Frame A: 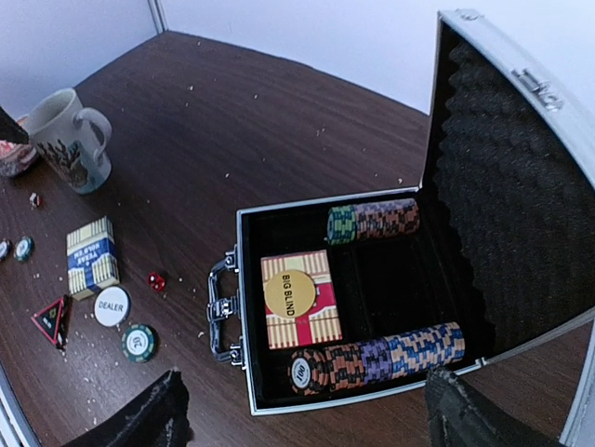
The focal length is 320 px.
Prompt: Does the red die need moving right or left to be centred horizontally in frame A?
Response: right

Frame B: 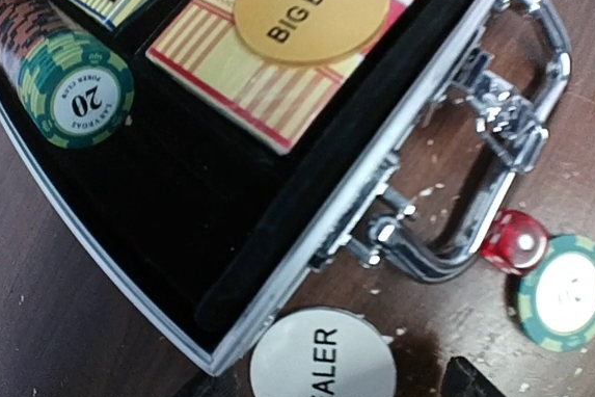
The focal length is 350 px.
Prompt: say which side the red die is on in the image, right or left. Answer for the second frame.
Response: right

